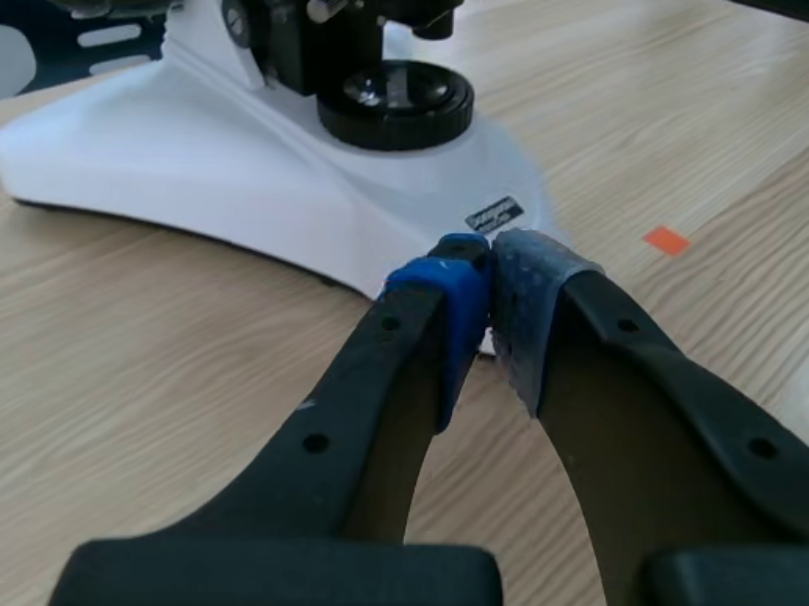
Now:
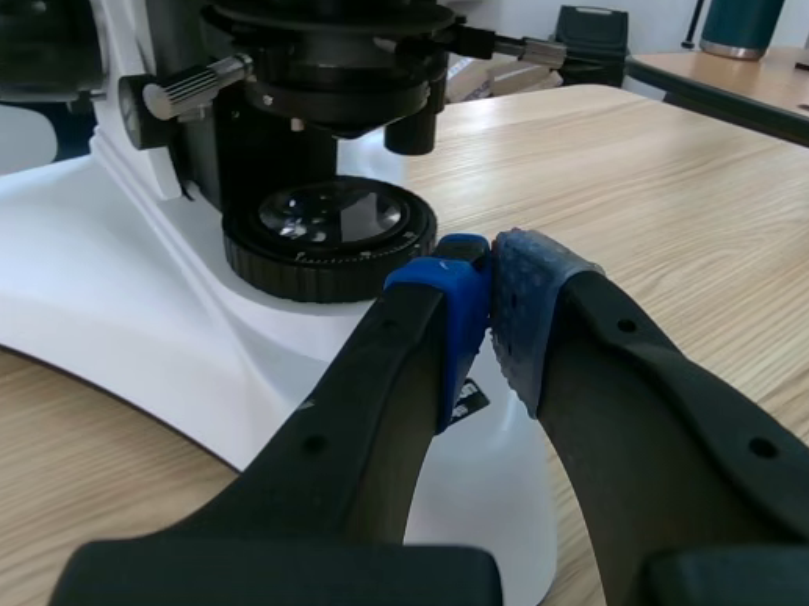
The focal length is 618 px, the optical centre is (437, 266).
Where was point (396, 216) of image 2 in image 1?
[443, 88]
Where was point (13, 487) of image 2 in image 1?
[177, 310]
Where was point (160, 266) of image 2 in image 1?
[266, 139]
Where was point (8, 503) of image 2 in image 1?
[179, 319]
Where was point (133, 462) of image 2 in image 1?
[257, 289]
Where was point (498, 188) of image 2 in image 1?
[492, 67]
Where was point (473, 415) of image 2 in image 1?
[513, 220]
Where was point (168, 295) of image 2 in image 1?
[279, 158]
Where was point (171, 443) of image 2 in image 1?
[280, 275]
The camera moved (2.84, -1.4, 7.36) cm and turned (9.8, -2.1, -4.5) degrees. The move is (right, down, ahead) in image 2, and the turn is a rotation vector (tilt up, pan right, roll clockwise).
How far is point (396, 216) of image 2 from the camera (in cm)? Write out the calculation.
Match in image 1: (443, 88)
Lens distortion: small
Corrected for the turn = (443, 88) rotated by (-9.8, 2.1, 4.5) degrees = (475, 200)
Shift in x = 475 - 396 = 79 px
Pixels from centre = 475 - 437 = 38 px
Depth = (focal length * move right - pixels from centre * move ahead) / shift = (618 * 2.84 - 38 * 7.36) / 79 = (1755.12 - 279.68) / 79 = 1475.44 / 79 = 18.7 cm
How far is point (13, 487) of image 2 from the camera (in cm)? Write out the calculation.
Match in image 1: (177, 310)
Lens distortion: small
Corrected for the turn = (177, 310) rotated by (-9.8, 2.1, 4.5) degrees = (191, 397)
Shift in x = 191 - 13 = 178 px
Pixels from centre = 191 - 437 = -246 px
Depth = (focal length * move right - pixels from centre * move ahead) / shift = (618 * 2.84 - (-246) * 7.36) / 178 = (1755.12 - (-1810.56)) / 178 = 3565.68 / 178 = 20.0 cm
